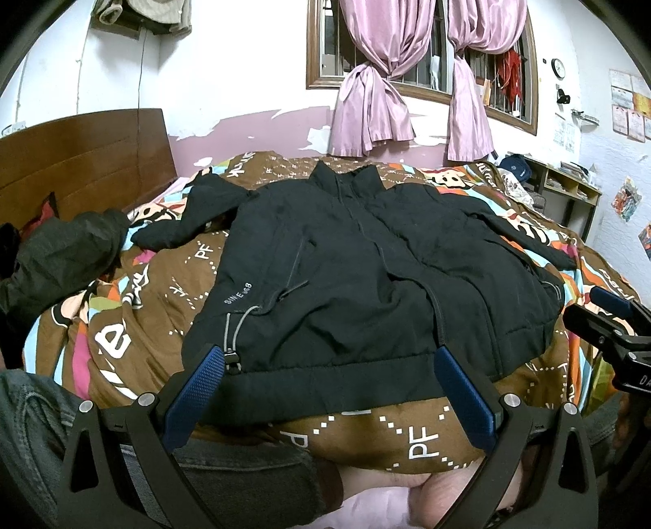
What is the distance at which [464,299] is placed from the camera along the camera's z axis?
20.4cm

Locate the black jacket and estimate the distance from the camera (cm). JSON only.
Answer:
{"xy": [358, 261], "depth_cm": 26.8}

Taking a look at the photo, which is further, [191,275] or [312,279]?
[191,275]

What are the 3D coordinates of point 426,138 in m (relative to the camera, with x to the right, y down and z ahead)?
(0.608, -0.831, 1.278)

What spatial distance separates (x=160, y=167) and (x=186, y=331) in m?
1.26

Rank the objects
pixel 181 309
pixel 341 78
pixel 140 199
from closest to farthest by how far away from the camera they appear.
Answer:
pixel 181 309 → pixel 140 199 → pixel 341 78

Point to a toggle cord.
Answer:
[234,338]

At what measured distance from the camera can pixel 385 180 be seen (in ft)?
2.57

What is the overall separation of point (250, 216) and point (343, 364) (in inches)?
9.83

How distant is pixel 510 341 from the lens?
18.1 cm

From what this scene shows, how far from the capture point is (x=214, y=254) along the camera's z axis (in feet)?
1.11

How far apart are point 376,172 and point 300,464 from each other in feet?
2.25

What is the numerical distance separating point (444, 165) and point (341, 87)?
2.637 feet

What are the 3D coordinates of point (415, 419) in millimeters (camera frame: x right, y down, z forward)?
(71, 117, 168)

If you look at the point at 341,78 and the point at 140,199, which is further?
the point at 341,78

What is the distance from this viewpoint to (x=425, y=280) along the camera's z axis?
0.23 m

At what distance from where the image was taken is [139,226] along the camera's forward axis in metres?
0.57

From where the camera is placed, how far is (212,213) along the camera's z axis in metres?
0.38

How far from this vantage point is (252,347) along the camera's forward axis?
0.16m
